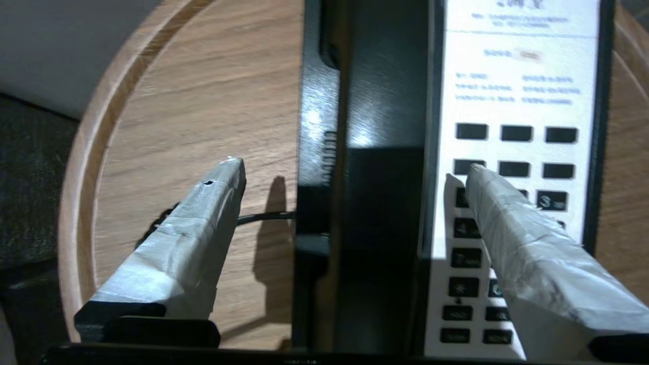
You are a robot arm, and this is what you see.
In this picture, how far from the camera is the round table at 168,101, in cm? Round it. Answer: Estimated at 22cm.
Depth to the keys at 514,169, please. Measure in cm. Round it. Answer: It's about 16cm away.
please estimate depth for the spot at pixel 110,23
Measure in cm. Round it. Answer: I'd estimate 43cm.
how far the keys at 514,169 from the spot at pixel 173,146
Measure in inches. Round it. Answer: approx 8in
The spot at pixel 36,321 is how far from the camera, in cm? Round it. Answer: It's about 50cm away.
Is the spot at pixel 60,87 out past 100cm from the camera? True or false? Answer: False
